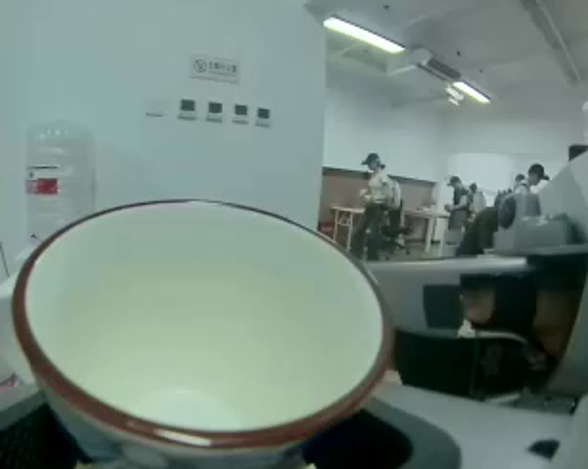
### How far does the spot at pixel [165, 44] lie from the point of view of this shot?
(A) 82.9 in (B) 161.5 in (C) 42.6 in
(C) 42.6 in

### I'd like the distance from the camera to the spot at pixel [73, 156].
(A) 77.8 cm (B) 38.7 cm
(A) 77.8 cm

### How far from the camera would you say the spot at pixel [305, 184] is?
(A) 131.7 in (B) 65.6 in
(B) 65.6 in

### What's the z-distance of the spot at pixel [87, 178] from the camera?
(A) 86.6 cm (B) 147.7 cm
(A) 86.6 cm

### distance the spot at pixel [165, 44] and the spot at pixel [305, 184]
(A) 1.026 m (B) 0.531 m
(A) 1.026 m

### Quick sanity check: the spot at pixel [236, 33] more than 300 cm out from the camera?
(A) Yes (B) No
(B) No

